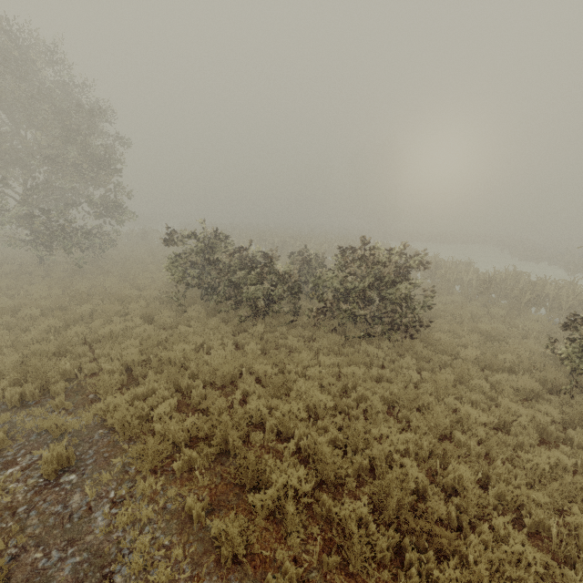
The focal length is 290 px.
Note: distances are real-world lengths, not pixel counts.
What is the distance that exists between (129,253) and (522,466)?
83.0ft

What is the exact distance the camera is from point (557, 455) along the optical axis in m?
5.34

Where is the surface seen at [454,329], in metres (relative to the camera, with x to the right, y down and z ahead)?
(6.28, 1.46, 11.27)

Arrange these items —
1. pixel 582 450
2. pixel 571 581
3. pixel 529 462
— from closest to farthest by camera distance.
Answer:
pixel 571 581 < pixel 529 462 < pixel 582 450

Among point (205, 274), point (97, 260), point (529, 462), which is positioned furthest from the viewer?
point (97, 260)

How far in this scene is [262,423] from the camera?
6.43 metres

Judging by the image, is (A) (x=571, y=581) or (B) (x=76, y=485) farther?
(B) (x=76, y=485)

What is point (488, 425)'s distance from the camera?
6344 millimetres

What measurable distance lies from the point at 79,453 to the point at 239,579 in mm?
3771

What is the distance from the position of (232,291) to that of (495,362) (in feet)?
31.3

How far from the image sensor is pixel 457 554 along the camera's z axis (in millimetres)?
3992

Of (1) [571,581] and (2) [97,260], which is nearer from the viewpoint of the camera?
(1) [571,581]

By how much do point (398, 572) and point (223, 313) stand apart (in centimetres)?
919

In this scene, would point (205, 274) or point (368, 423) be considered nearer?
point (368, 423)

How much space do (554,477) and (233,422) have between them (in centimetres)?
571

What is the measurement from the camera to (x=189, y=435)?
5.92 m

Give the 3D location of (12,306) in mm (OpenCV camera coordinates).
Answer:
(-11000, 592, 11484)

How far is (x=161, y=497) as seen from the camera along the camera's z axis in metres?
4.70

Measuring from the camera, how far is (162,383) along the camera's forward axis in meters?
7.07

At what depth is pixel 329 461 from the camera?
4.86m

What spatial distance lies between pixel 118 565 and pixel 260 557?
1.83m

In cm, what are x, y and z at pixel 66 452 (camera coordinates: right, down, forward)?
(-412, 295, 535)
